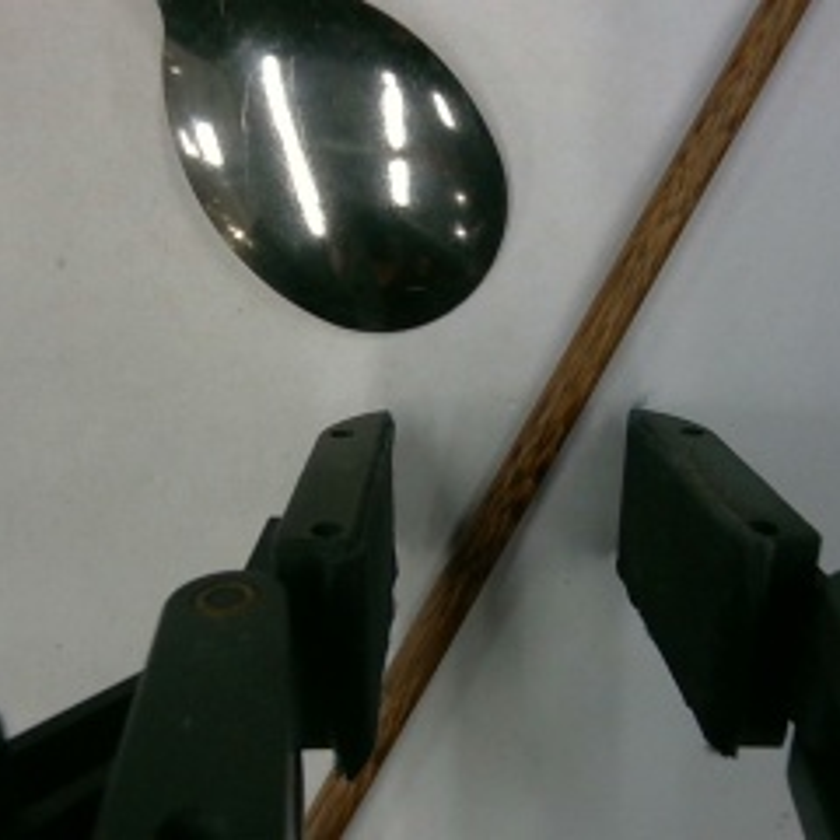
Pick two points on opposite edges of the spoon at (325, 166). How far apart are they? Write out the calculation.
Physical span ≈ 4.5 cm
Endpoints: (183, 166), (502, 166)
Apparent span = 502 - 183 = 319 px
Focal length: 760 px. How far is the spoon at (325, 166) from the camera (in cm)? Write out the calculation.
Depth = focal length * physical span / apparent span = 760 * 4.5 / 319 = 10.7 cm
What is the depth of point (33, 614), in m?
0.12
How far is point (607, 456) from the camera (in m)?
0.11
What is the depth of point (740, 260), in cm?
10.4
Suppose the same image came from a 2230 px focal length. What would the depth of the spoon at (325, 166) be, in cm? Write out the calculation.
Depth = focal length * physical span / apparent span = 2230 * 4.5 / 319 = 31.5 cm
